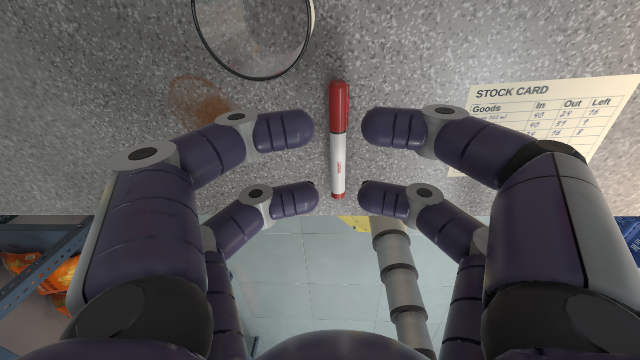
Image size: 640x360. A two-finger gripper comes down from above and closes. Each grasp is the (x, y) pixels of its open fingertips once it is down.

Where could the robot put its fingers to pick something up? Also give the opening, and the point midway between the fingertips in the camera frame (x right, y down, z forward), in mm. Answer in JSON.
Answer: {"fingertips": [[320, 144], [354, 143]], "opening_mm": 38, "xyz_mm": [19, -40, 268]}

